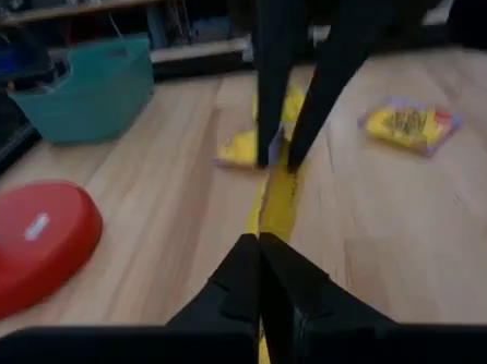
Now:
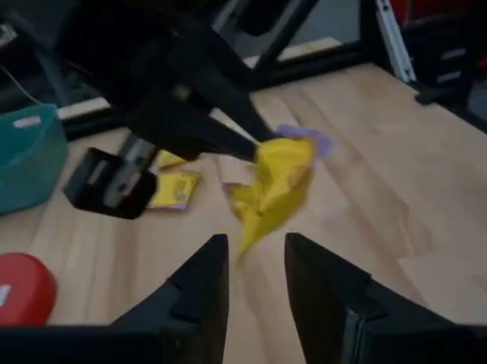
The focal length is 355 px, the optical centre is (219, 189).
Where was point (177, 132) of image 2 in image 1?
moved
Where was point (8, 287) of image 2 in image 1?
[47, 217]
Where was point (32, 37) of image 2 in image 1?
moved
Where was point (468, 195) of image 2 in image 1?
out of view
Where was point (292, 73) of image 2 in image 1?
[437, 38]
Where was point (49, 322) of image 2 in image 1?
[83, 271]
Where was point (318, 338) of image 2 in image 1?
on the gripper
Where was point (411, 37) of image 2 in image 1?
out of view
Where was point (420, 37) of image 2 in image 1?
out of view
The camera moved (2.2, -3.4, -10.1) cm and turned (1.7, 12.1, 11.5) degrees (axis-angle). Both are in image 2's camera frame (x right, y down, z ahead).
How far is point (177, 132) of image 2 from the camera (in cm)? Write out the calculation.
In image 1: it moved, so can't triangulate
Depth ≈ 18.5 cm
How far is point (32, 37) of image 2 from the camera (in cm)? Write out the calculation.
In image 1: it moved, so can't triangulate
Depth ≈ 16.2 cm
